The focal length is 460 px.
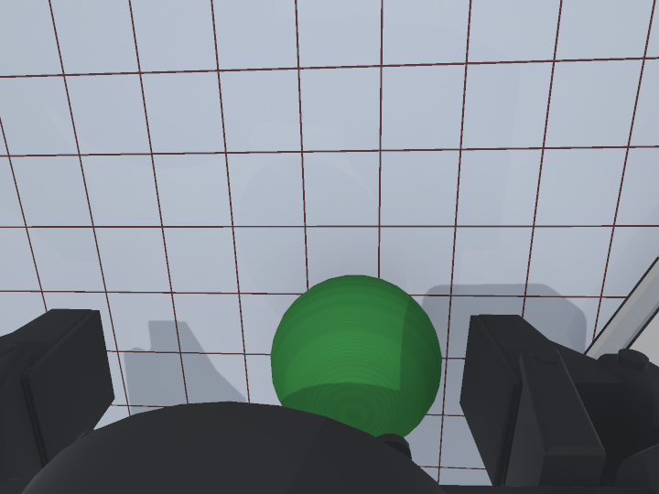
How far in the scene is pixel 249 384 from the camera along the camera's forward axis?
13.6 centimetres

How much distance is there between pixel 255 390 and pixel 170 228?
5.4cm

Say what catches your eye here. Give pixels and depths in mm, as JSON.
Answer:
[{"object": "ball", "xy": [358, 355], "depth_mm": 89}]

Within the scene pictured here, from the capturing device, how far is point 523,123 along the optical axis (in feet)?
0.35

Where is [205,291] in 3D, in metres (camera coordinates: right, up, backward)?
(-0.035, -0.012, -0.128)

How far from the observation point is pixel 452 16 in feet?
0.33

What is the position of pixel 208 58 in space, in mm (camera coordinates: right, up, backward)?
(-29, 45, -108)

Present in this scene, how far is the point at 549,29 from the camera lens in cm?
10.1

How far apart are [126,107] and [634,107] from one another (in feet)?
0.40

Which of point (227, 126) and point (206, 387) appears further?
point (206, 387)

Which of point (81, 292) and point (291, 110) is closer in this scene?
point (291, 110)

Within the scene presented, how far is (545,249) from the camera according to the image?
0.382ft

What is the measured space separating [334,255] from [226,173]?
35 mm

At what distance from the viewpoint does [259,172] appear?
0.380ft

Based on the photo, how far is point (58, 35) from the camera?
0.11 metres

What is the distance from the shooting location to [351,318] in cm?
9.2

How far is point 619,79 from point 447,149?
0.04m
